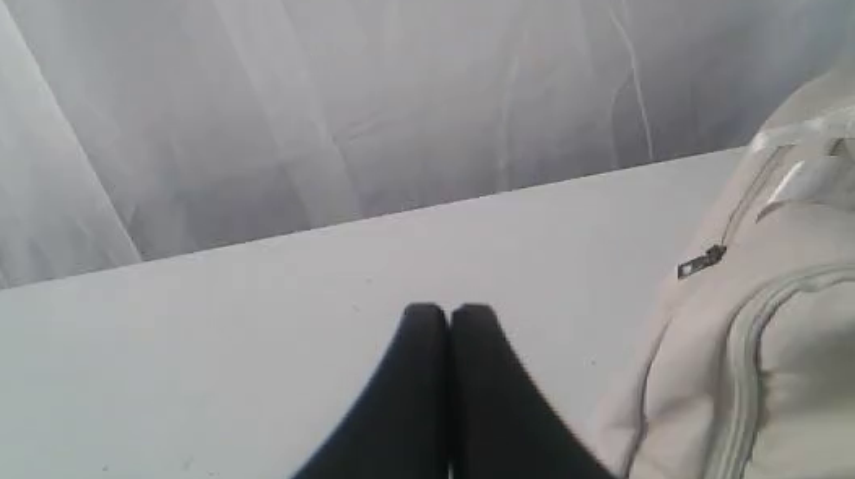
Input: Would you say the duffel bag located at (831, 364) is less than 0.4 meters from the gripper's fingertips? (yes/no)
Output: Yes.
